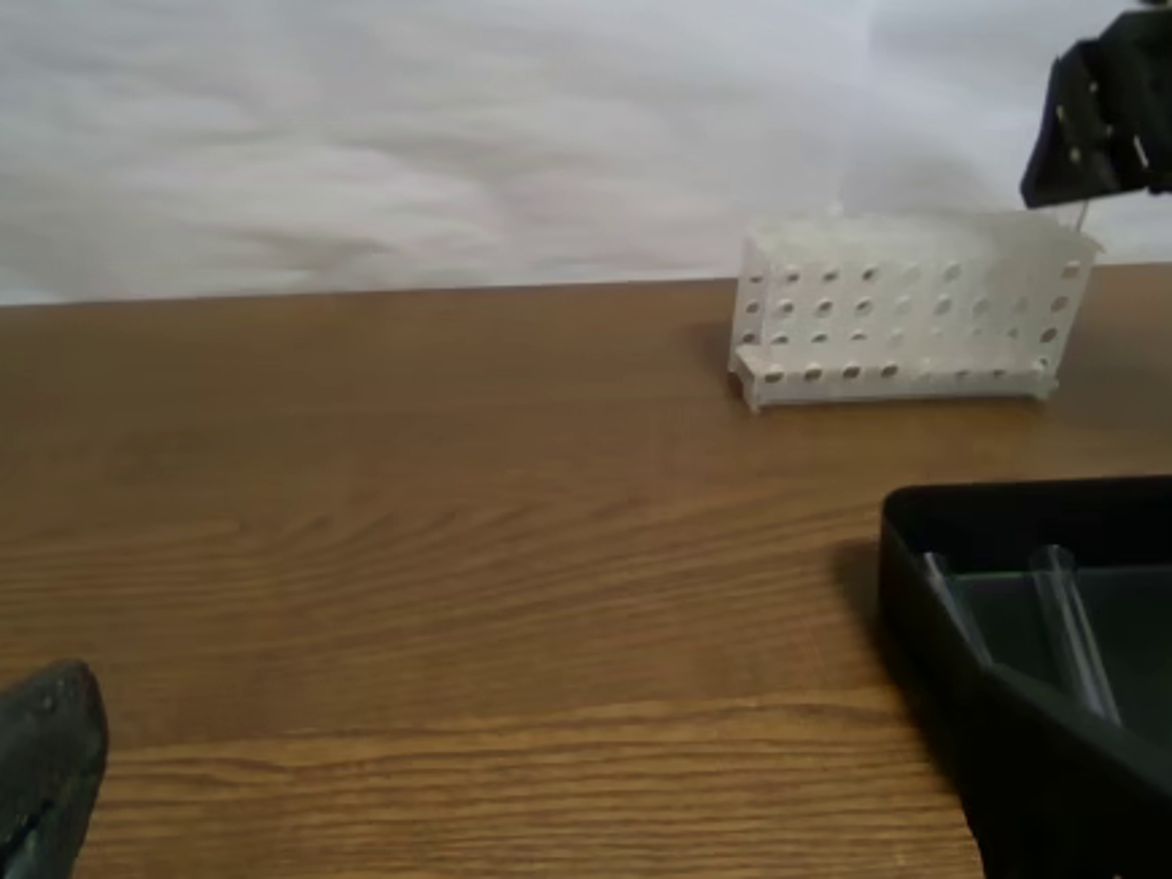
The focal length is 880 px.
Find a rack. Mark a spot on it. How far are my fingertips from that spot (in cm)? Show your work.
Where the fingertips would meet: pixel (524, 719), depth ≈ 9.6 cm
Rack: pixel (906, 314), depth ≈ 47.2 cm
Forward = object depth − fingertip depth = 47.2 − 9.6 = 37.6 cm
Right of the fingertips ≈ 20.8 cm
Down from the fingertips ≈ -8.0 cm
Straight-line distance = √(forward² + right² + down²) = √(37.6² + 20.8² + (-8.0)²) = 43.7 cm
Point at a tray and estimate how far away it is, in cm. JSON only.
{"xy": [1027, 715], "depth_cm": 8.4}
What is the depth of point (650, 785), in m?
0.282
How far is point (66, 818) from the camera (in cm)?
9.1
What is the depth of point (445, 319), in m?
0.594
